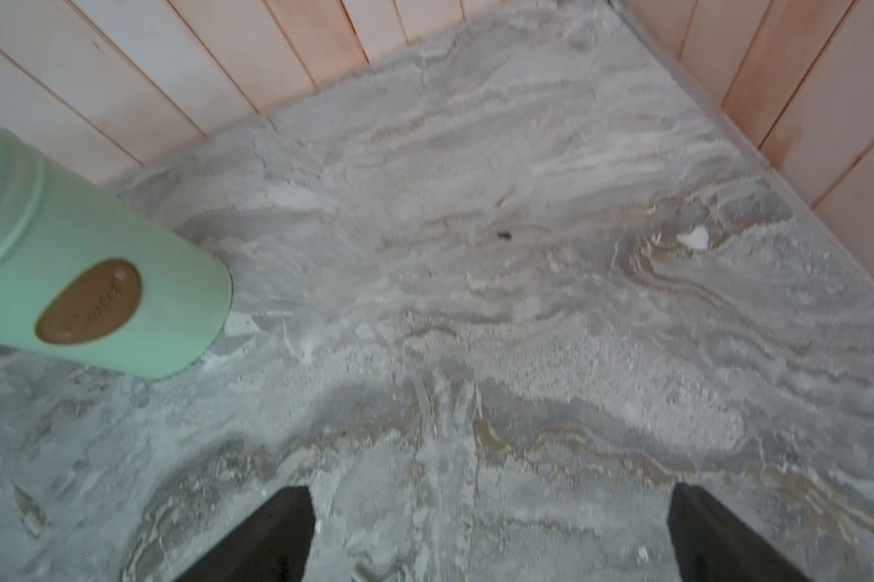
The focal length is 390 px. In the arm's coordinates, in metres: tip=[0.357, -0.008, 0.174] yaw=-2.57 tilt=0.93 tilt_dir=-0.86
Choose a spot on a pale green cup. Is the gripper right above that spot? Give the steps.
Pale green cup: pixel (39, 225)
Spot straight below the gripper: (544, 496)
Offset right in the image ≈ -0.245 m
Offset up in the image ≈ 0.113 m
Image right, in the arm's axes = (cos(yaw), sin(yaw)) = (cos(-2.57), sin(-2.57)) = (-0.841, -0.541)
Image up, in the arm's axes = (-sin(yaw), cos(yaw)) = (0.541, -0.841)
Move = offset right * image right + offset up * image up = -0.245 * (-0.841, -0.541) + 0.113 * (0.541, -0.841) = (0.267, 0.038) m
Goal = tip + move = (0.357, -0.008) + (0.267, 0.038) = (0.624, 0.030) m
Length of the move = sqrt(0.267^2 + 0.038^2) = 0.270 m
Lined up (within 0.02 m)? 0.270 >= 0.02, so no
